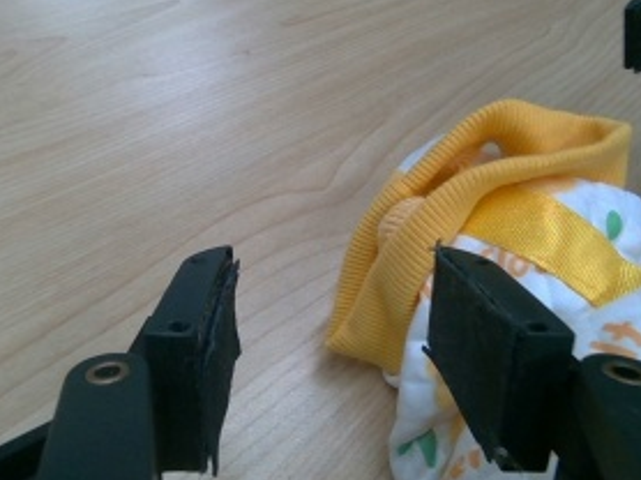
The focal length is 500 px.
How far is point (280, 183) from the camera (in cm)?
21.7
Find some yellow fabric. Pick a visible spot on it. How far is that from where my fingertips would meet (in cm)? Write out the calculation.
Where the fingertips would meet: at (324, 291), depth ≈ 11.4 cm
Yellow fabric: at (554, 144), depth ≈ 14.5 cm
Forward = object depth − fingertip depth = 14.5 − 11.4 = 3.1 cm
Right of the fingertips ≈ 7.0 cm
Down from the fingertips ≈ -4.1 cm
Distance = √(forward² + right² + down²) = √(3.1² + 7.0² + (-4.1)²) = 8.7 cm
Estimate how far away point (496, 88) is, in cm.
27.5
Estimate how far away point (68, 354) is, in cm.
16.4
